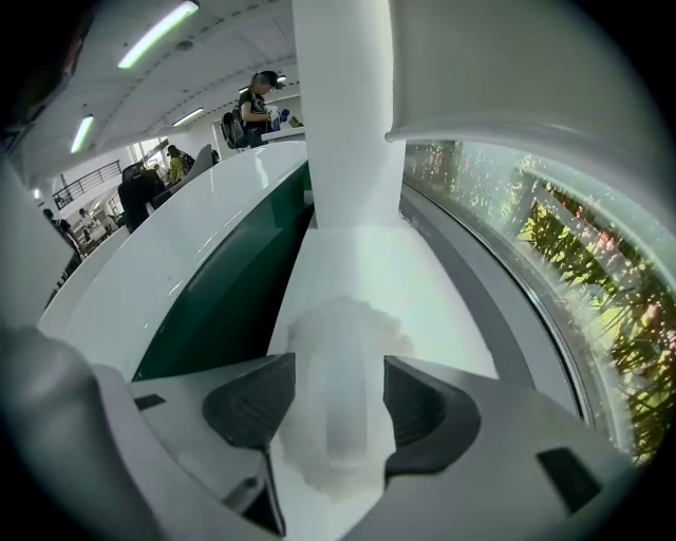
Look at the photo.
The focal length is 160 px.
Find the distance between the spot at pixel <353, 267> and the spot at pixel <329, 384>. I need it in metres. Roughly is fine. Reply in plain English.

It comes to 0.18 metres.

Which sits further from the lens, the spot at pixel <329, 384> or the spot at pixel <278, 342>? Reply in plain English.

The spot at pixel <278, 342> is the farther one.

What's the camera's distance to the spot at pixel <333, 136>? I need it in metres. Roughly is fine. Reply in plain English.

0.25 metres or so.

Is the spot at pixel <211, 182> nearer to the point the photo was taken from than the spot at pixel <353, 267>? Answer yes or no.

No.

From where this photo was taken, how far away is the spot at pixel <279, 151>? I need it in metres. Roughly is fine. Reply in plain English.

The spot at pixel <279, 151> sits about 0.65 metres away.

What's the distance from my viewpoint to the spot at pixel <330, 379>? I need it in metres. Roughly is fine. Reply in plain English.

I'd estimate 0.15 metres.

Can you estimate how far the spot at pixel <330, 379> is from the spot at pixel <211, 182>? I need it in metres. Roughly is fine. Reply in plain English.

approx 0.95 metres

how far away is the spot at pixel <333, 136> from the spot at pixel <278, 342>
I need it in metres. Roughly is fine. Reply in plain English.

It's about 0.36 metres.

